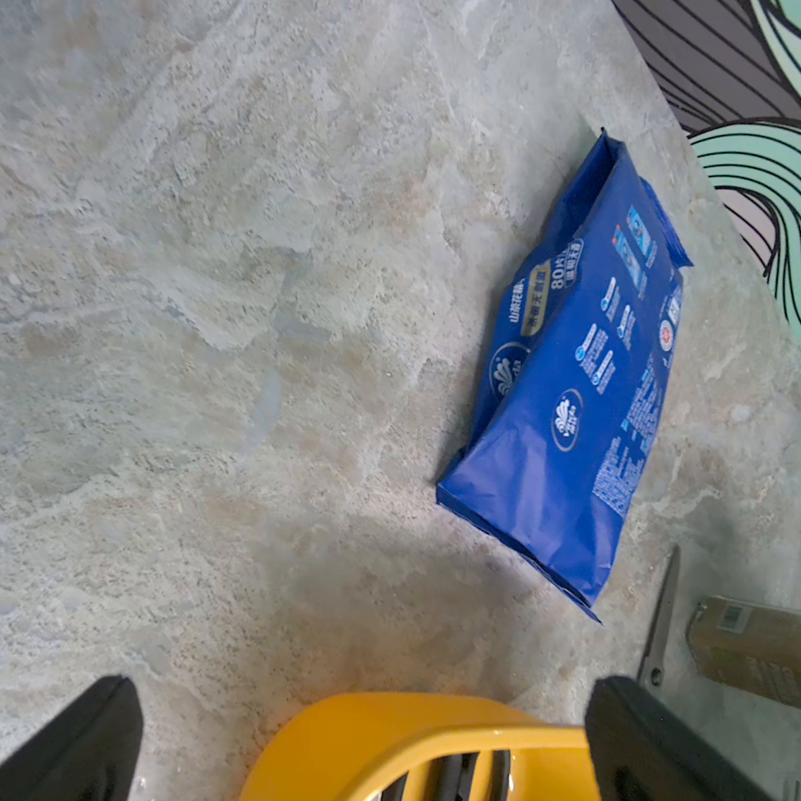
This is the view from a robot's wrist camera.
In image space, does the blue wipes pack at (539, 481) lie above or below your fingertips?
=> In the image, the blue wipes pack at (539, 481) is above the fingertips.
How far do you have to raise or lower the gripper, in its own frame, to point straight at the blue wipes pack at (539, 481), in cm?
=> The up/down move of the end effector in its own frame that lines it up with the blue wipes pack at (539, 481) is 3.1 cm down.
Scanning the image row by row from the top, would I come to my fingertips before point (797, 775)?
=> Yes.
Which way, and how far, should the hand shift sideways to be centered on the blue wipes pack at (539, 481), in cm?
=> I need to move sideways to line up with the blue wipes pack at (539, 481), and the move is 8.2 cm to the right.
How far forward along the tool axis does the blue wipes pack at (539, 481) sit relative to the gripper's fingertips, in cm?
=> In the pointing direction, the distance still to close between the jaws and the blue wipes pack at (539, 481) is 12.5 cm.
